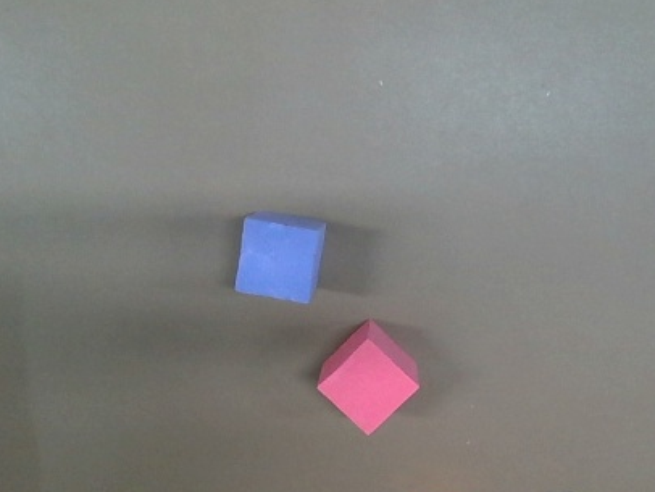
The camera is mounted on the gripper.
The spot at (570,58) appears at a camera distance of 0.49 metres.
In this image, the depth of the spot at (199,4) is roughly 0.52 metres.
Between the spot at (570,58) and the spot at (631,76), the distance is 0.05 metres.
The camera depth at the spot at (631,76) is 0.49 metres.
The distance separating the spot at (199,4) and the spot at (171,260) is roughly 0.21 metres.
The depth of the spot at (171,260) is 0.56 metres.
Relative to the camera, the spot at (313,129) sits at a depth of 0.53 metres.
